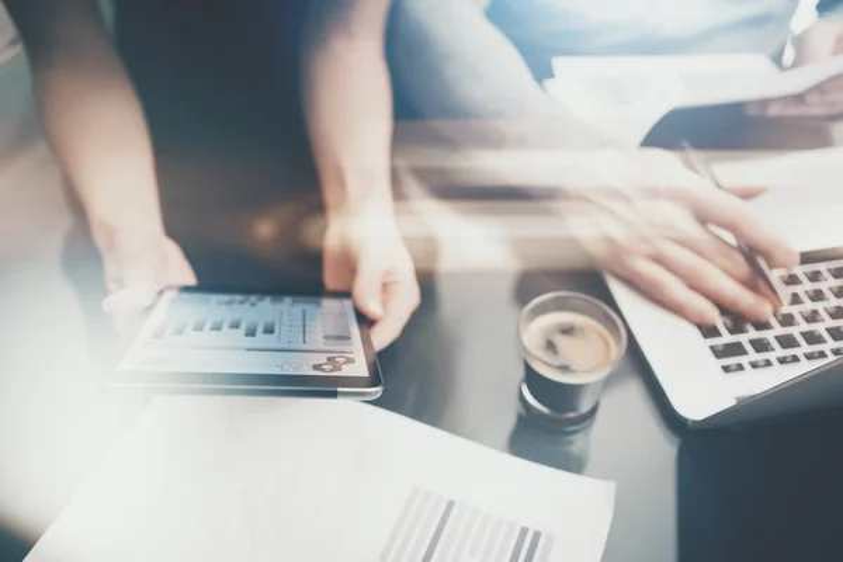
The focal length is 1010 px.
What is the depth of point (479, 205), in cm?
113.5
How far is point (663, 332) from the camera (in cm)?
98.7
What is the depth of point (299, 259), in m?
1.100
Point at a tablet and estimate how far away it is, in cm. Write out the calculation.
Position in the image: (252, 346)
Endpoints: (134, 343), (373, 349)
Apparent size = √((373 - 134)² + (349 - 343)²) = 239 px
Actual size ≈ 22.5 cm
Depth = focal length · actual size / apparent size = 1010 · 22.5 / 239 = 95.1 cm
